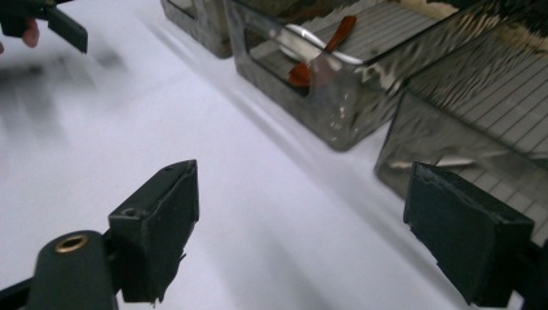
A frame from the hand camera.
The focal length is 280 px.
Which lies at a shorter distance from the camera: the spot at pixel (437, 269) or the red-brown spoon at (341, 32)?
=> the spot at pixel (437, 269)
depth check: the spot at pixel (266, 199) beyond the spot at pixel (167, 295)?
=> yes
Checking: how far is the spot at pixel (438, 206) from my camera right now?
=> approx. 3.2 inches
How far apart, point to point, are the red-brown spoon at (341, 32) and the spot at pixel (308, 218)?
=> approx. 8.7 inches
